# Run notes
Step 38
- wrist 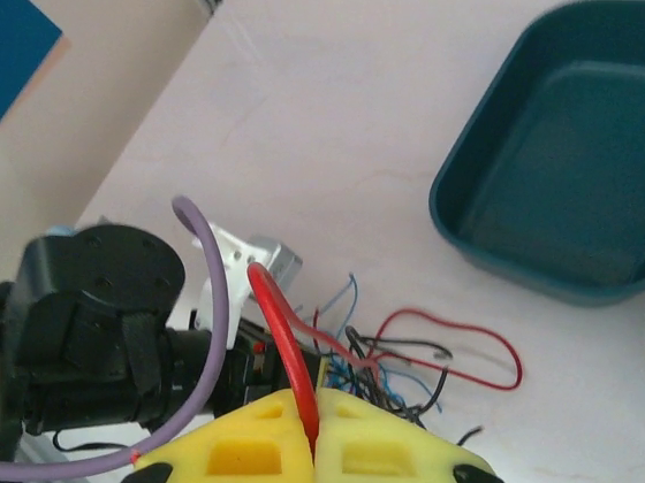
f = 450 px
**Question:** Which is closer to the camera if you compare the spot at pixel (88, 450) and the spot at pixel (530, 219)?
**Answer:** The spot at pixel (530, 219)

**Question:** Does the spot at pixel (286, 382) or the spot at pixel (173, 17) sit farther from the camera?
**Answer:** The spot at pixel (173, 17)

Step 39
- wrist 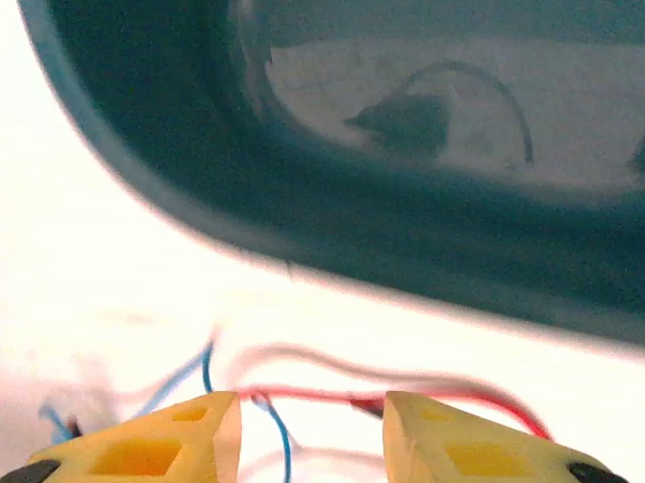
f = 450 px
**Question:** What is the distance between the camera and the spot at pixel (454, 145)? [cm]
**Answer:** Approximately 12.2 centimeters

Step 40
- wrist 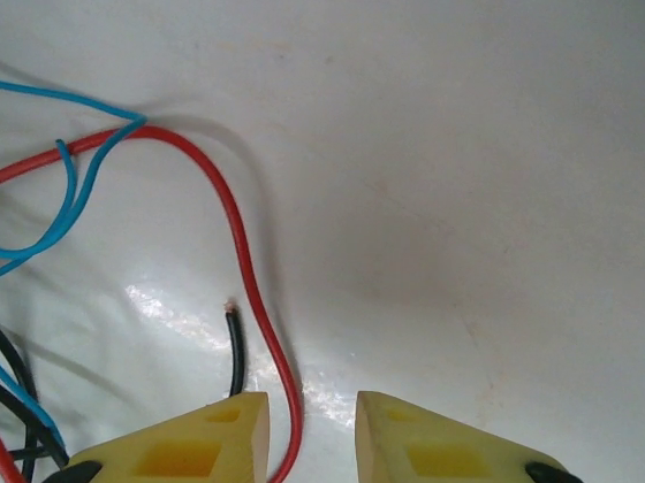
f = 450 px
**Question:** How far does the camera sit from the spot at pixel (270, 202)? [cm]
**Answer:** Approximately 11.4 centimeters

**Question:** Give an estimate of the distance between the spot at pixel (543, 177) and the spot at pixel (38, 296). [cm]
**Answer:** Approximately 13.7 centimeters

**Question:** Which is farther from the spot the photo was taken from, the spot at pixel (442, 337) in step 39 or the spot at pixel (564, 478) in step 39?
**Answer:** The spot at pixel (442, 337) in step 39

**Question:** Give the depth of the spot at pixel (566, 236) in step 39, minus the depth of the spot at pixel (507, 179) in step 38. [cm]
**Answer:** -28.7 centimeters

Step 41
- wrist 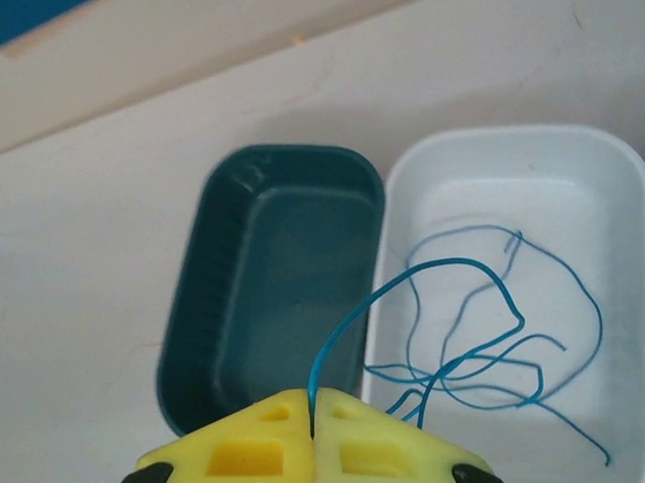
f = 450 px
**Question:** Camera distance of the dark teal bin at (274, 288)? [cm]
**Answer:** Approximately 40.9 centimeters

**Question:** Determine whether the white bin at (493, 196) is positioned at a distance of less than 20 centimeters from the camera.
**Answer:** No

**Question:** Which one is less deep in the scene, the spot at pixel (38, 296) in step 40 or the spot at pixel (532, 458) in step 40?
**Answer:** The spot at pixel (532, 458) in step 40

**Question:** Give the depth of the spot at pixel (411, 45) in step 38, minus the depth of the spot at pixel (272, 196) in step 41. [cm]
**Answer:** 8.8 centimeters

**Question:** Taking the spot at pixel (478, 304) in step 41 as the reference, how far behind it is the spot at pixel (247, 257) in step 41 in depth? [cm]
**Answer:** Approximately 7.9 centimeters

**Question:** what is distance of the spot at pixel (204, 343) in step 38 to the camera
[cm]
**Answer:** Approximately 28.3 centimeters

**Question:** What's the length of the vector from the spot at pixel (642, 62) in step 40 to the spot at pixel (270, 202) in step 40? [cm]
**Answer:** Approximately 8.8 centimeters

